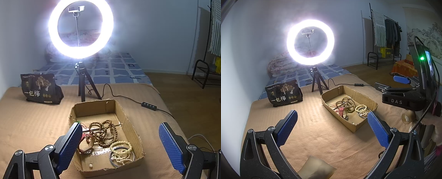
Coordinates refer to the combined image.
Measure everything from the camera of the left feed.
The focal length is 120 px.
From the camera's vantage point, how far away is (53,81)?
0.479 meters

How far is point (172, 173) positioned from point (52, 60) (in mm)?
1346

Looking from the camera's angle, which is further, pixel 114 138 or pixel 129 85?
pixel 129 85

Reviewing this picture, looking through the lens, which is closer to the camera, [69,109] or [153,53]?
[69,109]

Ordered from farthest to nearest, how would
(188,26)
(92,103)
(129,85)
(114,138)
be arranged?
1. (188,26)
2. (129,85)
3. (92,103)
4. (114,138)

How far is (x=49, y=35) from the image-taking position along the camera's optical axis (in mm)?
399

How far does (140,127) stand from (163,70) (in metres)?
1.663

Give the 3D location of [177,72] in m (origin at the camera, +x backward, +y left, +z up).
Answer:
(-1.810, -1.149, 0.304)

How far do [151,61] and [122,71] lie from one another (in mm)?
1017

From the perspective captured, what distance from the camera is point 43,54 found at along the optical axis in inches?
42.87

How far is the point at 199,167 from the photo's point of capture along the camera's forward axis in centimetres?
4.7

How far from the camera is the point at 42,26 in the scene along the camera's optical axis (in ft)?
3.180

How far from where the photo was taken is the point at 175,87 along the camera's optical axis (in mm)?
1395

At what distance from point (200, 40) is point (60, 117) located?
226.0 centimetres

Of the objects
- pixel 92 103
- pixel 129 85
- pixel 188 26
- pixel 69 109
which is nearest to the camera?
pixel 92 103

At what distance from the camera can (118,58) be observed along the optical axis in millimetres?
1280

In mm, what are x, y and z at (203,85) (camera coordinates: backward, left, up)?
(-1324, -1343, 69)

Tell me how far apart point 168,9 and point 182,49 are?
706 millimetres

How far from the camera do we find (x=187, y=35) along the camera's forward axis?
4.841 ft

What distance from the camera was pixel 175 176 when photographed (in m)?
0.221

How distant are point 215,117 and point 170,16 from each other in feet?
4.915

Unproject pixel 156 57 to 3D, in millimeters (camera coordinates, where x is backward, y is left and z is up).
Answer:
(-1703, -710, 502)
